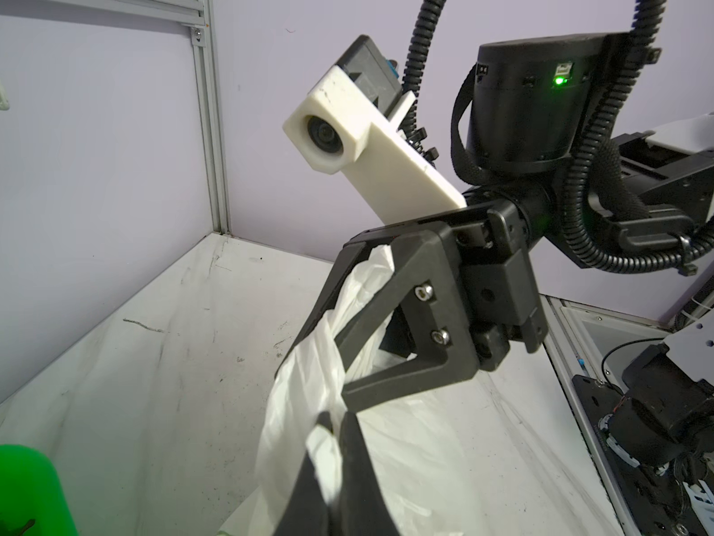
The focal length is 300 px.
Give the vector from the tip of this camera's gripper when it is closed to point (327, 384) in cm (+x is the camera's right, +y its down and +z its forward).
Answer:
(-0.3, -1.4, 0.5)

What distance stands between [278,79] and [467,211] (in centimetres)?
55.3

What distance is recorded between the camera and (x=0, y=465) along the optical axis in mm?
212

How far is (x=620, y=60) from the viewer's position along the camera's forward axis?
134mm

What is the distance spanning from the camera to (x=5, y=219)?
310 mm

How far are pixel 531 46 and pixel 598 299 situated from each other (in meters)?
0.712

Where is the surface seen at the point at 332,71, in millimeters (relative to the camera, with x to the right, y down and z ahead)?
(-10, -74, 120)

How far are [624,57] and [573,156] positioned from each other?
3.9 cm

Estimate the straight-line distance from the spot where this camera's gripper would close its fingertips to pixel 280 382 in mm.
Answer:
26

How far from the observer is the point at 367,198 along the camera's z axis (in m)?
0.165

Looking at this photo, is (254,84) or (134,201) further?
(254,84)

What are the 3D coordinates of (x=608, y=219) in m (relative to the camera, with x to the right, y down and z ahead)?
(0.134, -0.025, 0.169)

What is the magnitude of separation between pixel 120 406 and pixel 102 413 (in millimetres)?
17

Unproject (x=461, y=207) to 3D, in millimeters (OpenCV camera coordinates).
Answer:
(49, -27, 147)

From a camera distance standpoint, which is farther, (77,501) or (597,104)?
(77,501)

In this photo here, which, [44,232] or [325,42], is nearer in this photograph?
[44,232]

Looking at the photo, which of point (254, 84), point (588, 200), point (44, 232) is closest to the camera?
point (588, 200)

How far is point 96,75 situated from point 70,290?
0.274 m

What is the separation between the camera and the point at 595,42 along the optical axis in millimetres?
132

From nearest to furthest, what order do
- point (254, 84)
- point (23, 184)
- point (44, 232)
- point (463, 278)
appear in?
point (463, 278) → point (23, 184) → point (44, 232) → point (254, 84)

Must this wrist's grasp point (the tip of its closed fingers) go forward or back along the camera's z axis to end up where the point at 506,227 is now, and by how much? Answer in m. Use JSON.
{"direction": "forward", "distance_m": 0.028}

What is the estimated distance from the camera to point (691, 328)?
34.2 centimetres

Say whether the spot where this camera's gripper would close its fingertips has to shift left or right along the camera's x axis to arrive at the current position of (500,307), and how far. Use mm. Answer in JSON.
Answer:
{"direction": "right", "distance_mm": 66}

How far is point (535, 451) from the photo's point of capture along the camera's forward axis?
403 millimetres

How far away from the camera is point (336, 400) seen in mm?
97

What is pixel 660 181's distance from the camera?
0.581ft

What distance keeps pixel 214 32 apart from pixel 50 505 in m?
0.649
